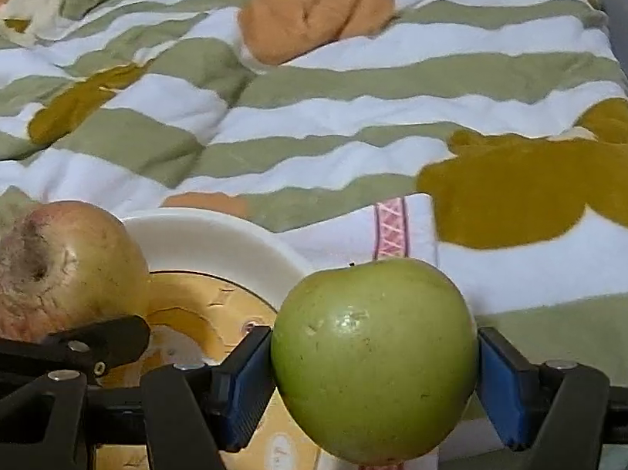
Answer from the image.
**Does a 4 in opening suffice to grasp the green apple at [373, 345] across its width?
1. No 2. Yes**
2. Yes

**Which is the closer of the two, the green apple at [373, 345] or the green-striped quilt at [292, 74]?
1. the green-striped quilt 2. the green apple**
2. the green apple

